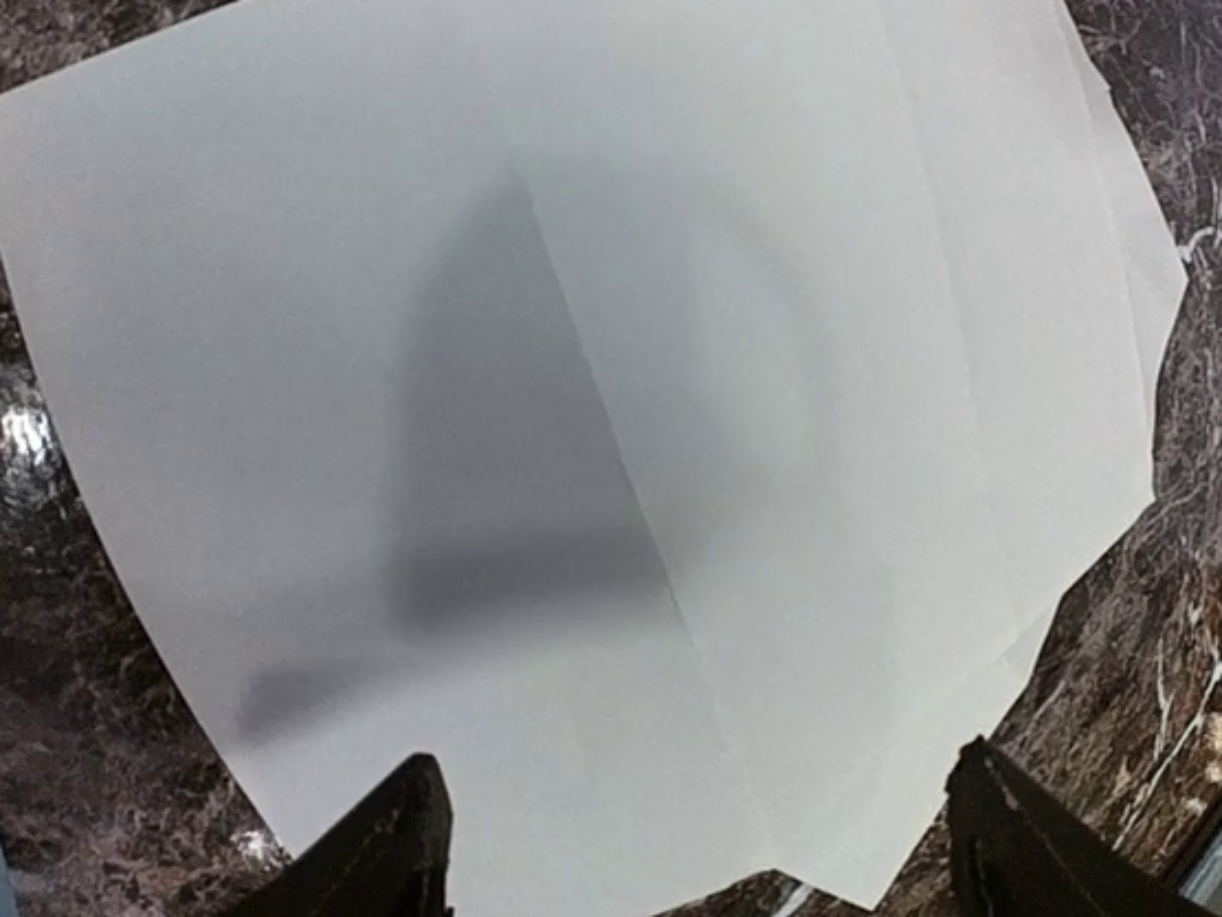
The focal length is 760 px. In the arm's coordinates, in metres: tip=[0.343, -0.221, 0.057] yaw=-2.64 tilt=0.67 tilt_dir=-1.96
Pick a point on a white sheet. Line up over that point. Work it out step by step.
White sheet: pixel (515, 324)
Spot straight below the gripper: (577, 687)
Gap right in the image ≈ -0.010 m
Gap up in the image ≈ 0.065 m
Image right, in the arm's axes = (cos(yaw), sin(yaw)) = (cos(-2.64), sin(-2.64)) = (-0.877, -0.481)
Image up, in the arm's axes = (-sin(yaw), cos(yaw)) = (0.481, -0.877)
Move = gap right × image right + gap up × image up = -0.010 × (-0.877, -0.481) + 0.065 × (0.481, -0.877) = (0.040, -0.052) m
Goal = tip + move = (0.343, -0.221) + (0.040, -0.052) = (0.383, -0.273) m
Length of the move = √(0.040² + (-0.052)²) = 0.066 m
Lined up before the move (within 0.02 m)? 0.066 ≥ 0.02, so no
